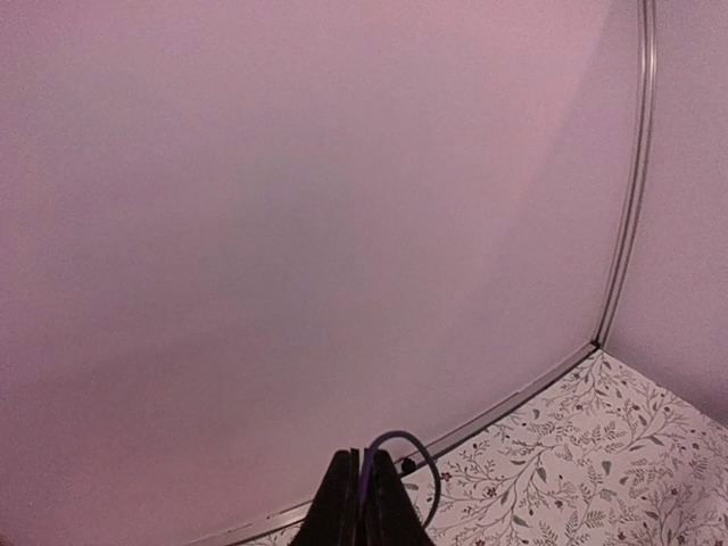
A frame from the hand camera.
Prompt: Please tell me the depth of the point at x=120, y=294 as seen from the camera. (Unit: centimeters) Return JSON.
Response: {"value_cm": 28.2}

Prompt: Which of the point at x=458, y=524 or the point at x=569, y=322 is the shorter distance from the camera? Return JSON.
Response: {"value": "point at x=458, y=524"}

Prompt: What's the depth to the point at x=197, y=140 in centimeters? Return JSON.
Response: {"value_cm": 27.2}

